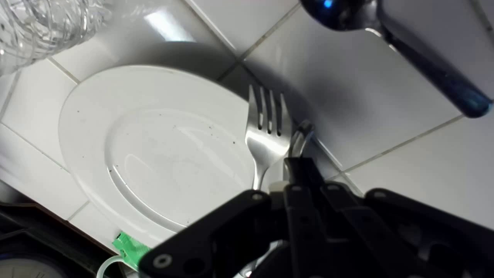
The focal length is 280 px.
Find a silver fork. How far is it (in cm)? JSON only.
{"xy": [266, 137], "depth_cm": 16.7}
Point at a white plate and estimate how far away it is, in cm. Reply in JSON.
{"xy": [158, 157], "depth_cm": 23.0}
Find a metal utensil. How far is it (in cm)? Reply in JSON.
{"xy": [344, 14], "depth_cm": 13.7}
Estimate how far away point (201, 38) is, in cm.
17.7
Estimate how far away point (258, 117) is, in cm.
16.1
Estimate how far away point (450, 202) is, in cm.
20.5
